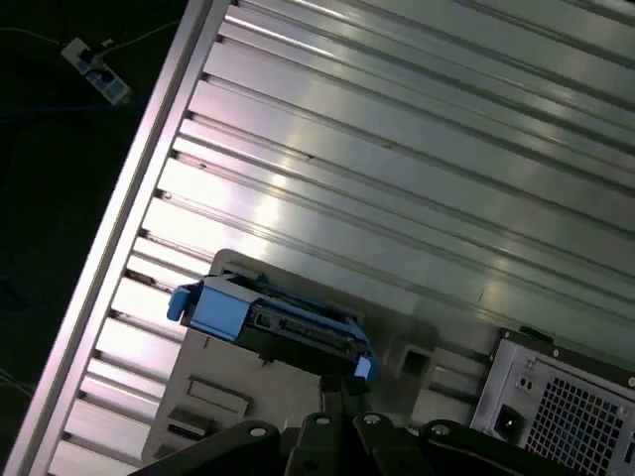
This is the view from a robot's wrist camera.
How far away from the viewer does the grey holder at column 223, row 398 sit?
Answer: 34.6 centimeters
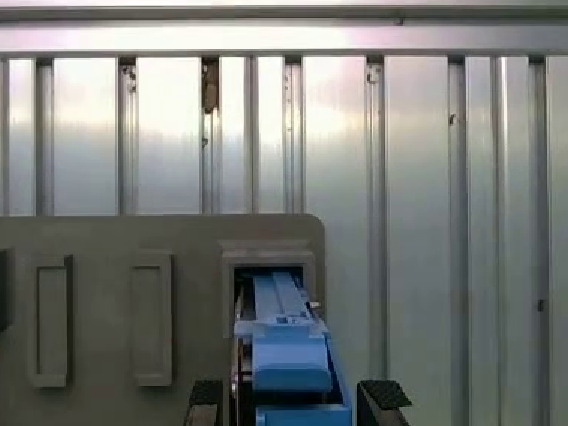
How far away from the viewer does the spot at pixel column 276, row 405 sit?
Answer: 12.5 centimeters
